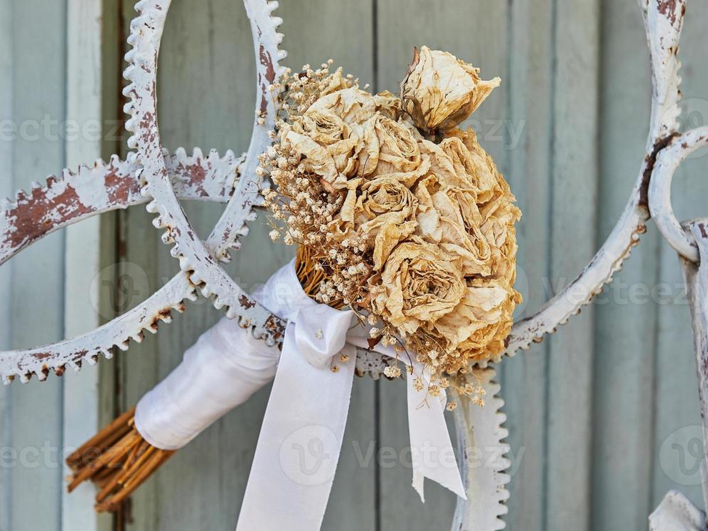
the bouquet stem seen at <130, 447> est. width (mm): 48
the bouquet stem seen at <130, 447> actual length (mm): 253
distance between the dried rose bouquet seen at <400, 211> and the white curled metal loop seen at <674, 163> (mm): 230
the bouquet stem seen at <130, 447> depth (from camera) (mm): 843
